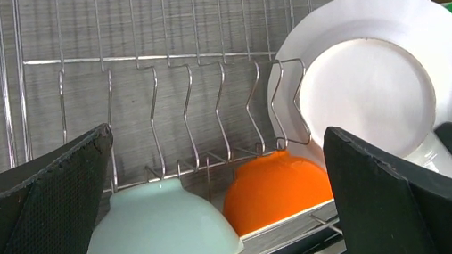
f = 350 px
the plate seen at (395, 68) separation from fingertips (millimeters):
209
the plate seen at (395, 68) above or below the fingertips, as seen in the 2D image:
above
